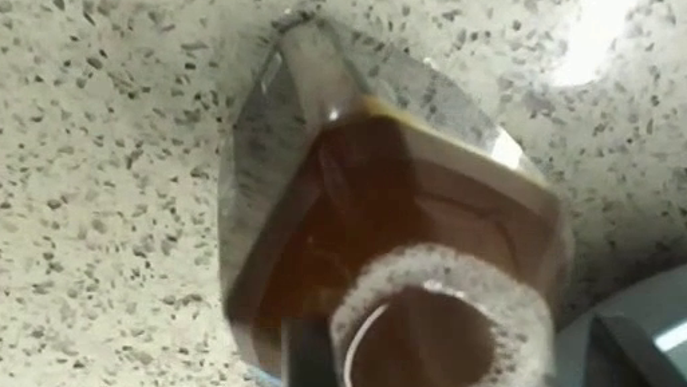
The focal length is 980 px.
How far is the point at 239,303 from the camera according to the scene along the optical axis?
207 millimetres

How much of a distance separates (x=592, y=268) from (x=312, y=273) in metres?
0.190

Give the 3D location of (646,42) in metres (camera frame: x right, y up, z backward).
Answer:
(0.096, 0.048, -0.327)

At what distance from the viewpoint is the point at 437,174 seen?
0.193 metres

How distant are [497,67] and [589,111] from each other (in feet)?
0.117

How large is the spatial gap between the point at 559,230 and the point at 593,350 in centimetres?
4.3

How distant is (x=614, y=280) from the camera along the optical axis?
0.355 meters

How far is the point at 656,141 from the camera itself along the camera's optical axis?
1.113ft

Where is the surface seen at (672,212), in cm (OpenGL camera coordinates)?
(11.4, -0.7, -34.9)

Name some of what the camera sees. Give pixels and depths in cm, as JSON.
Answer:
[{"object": "tabletop", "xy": [67, 138], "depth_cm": 31.1}]

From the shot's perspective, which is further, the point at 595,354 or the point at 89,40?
the point at 89,40

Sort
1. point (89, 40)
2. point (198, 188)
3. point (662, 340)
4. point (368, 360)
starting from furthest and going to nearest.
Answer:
point (198, 188)
point (89, 40)
point (662, 340)
point (368, 360)

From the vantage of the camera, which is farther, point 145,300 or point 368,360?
point 145,300

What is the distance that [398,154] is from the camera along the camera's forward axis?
19.5 centimetres

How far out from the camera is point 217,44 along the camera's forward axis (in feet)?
1.011

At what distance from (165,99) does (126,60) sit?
17 mm

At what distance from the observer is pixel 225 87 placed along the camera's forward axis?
1.028 feet

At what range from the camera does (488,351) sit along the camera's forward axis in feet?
0.599
